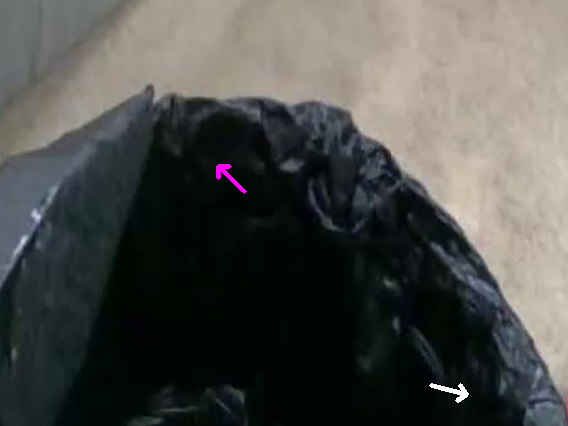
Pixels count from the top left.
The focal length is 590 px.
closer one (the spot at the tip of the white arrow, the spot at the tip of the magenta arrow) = the spot at the tip of the white arrow
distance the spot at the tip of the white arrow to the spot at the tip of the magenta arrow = 6 inches
